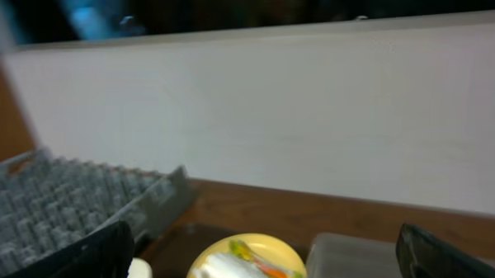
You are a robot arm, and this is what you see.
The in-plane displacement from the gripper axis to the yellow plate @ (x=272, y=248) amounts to 1.8 centimeters right and 29.2 centimeters down.
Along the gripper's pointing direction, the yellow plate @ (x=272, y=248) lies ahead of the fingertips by 28.8 centimeters.
